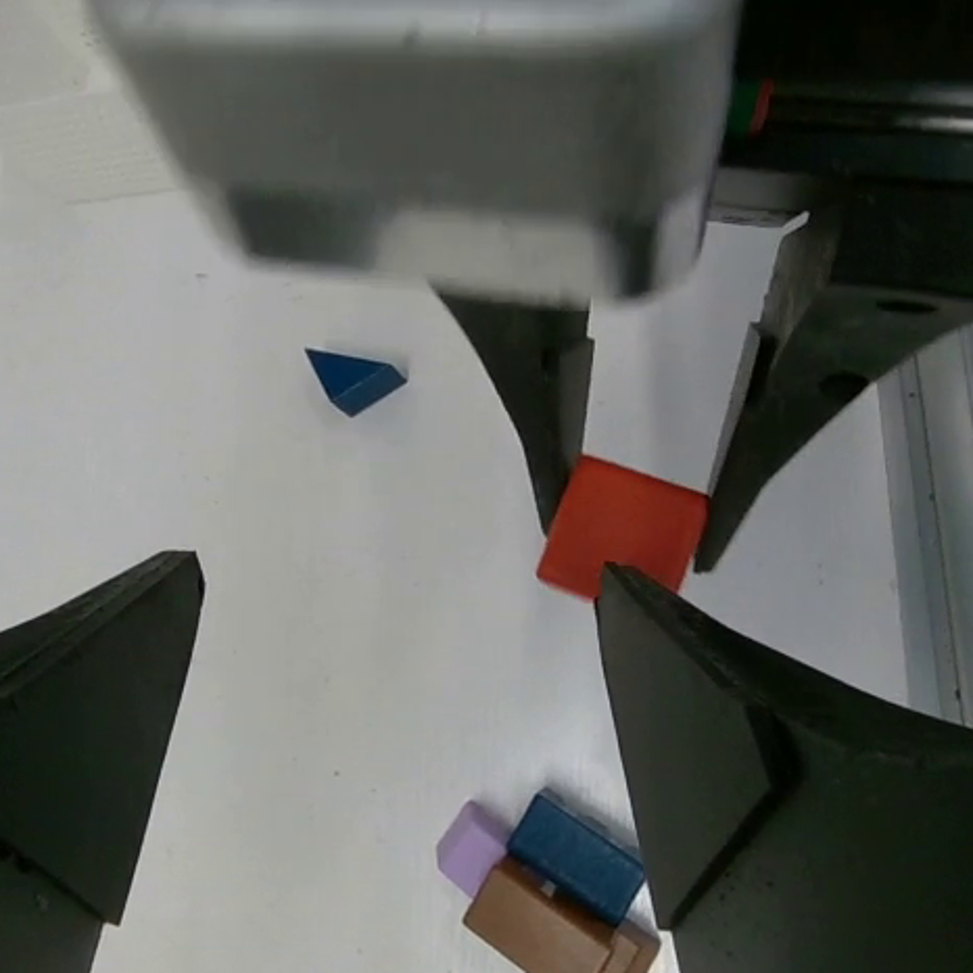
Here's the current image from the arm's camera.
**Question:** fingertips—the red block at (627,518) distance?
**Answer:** 2.3 inches.

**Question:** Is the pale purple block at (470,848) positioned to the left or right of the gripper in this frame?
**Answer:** Right.

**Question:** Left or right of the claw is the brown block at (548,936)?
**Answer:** Right.

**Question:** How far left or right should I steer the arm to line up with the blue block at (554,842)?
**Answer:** Right: 2.5 inches.

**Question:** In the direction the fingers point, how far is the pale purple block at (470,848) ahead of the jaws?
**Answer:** 1.2 inches.

